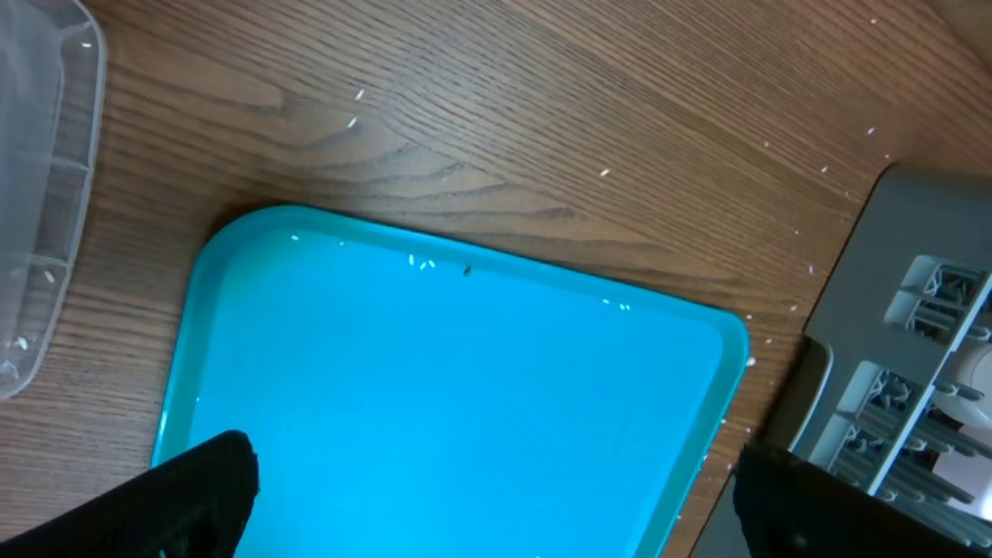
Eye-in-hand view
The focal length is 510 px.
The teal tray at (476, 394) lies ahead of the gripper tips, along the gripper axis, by 20.3 cm.
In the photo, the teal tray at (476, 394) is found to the left of the gripper.
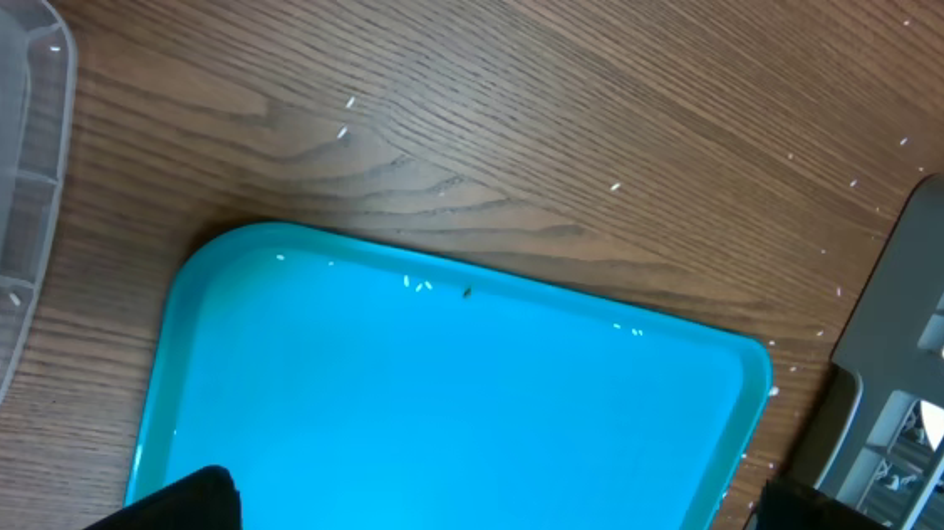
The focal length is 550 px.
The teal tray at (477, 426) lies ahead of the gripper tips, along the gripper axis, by 20.3 cm.
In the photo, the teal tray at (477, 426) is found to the left of the gripper.
